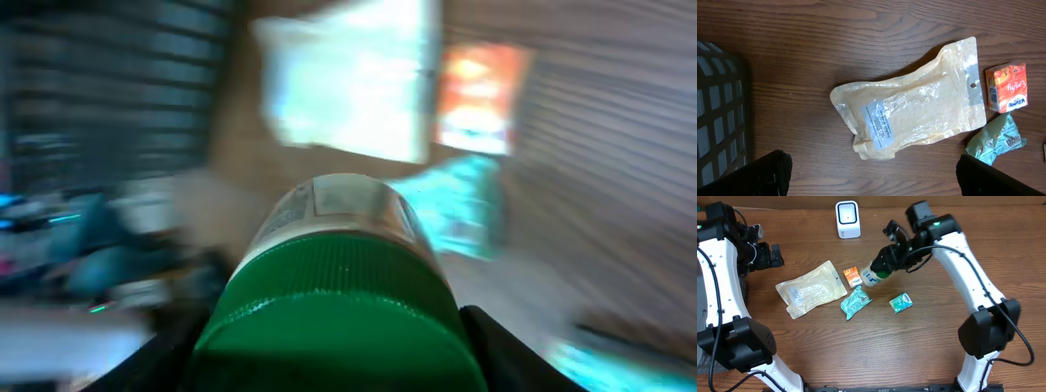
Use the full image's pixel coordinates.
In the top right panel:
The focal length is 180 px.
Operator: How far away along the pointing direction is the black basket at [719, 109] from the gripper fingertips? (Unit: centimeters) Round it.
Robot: 8 cm
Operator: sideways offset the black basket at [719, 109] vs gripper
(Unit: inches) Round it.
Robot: 6 in left
